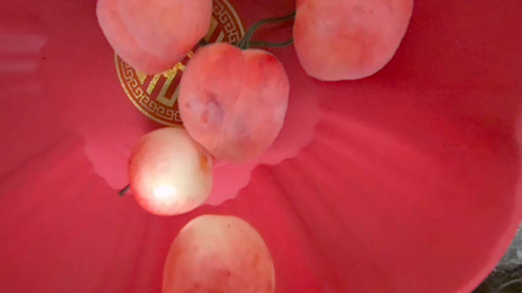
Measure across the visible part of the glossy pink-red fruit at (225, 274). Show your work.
Actual span ≈ 3.4 cm
Edges: (163, 274), (275, 274)
Apparent span = 275 - 163 = 112 px
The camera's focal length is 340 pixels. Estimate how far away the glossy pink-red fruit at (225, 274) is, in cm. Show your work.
Distance from the camera = focal length · actual span / apparent span = 340 · 3.4 / 112 = 10.3 cm
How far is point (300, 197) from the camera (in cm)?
15.2
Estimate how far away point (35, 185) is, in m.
0.155
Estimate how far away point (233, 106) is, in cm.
11.6
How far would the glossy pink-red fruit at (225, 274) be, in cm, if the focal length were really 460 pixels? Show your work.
Distance from the camera = focal length · actual span / apparent span = 460 · 3.4 / 112 = 14.0 cm
